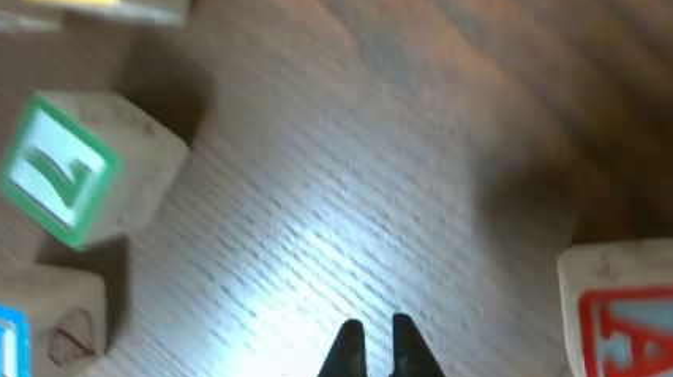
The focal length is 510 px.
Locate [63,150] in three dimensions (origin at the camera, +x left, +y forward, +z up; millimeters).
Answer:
(67, 130, 9)

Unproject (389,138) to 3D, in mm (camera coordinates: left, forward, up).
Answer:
(-14, 136, 14)

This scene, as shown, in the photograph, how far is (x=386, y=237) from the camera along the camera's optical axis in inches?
5.54

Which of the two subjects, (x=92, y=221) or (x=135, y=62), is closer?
(x=92, y=221)

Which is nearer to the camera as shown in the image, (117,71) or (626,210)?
(626,210)

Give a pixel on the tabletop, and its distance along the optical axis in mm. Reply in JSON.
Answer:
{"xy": [337, 100], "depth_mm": 139}

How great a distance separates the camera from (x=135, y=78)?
6.14 inches

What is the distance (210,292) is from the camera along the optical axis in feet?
0.522

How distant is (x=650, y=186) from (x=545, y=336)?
0.046 m

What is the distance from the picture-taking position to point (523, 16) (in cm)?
12.1

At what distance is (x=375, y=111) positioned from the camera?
13.6 cm

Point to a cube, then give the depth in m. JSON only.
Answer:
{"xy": [654, 352], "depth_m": 0.097}

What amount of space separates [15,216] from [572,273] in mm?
174

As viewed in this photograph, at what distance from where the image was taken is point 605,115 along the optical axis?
0.120 metres

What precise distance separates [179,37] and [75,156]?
46 millimetres

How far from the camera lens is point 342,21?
0.135m

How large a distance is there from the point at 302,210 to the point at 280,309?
0.031 meters

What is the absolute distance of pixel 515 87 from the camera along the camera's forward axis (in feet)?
0.409

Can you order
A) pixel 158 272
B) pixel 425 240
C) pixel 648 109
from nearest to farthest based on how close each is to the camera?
pixel 648 109 → pixel 425 240 → pixel 158 272
